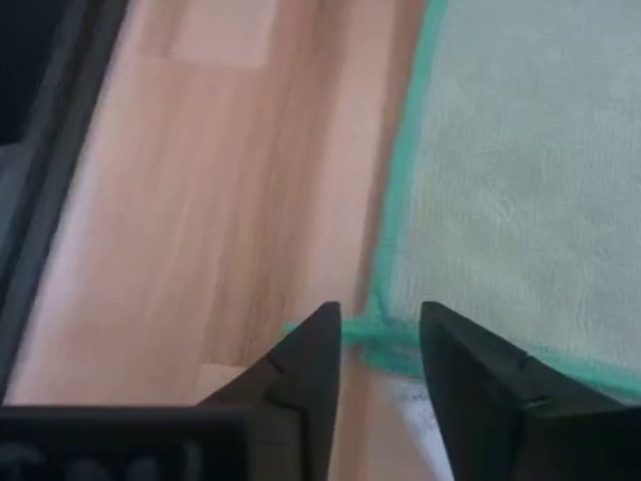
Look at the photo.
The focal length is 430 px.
Question: Which is the closer of the two, point (184, 47) or point (391, 449)?
Answer: Point (391, 449).

Question: Tell me how far it is between point (520, 190) and point (391, 449).
Answer: 0.090 m.

Question: How far away does point (86, 163) sit from the point where this was shot?
Answer: 0.148 m.

Question: Could you work out the distance between point (230, 215) and point (184, 47)?
Answer: 0.066 m.

Question: Where along the depth axis is point (530, 104), counting from the camera?
Answer: 0.148 m.

Question: Does the gap between the lens and point (588, 294) exceed 0.07 m? (Y/N)
Answer: Y.

Question: How much distance separates the camera from point (230, 215)?
Answer: 0.142 m.

Question: I'd like the distance from the camera to point (520, 190).
Answer: 0.140 m.

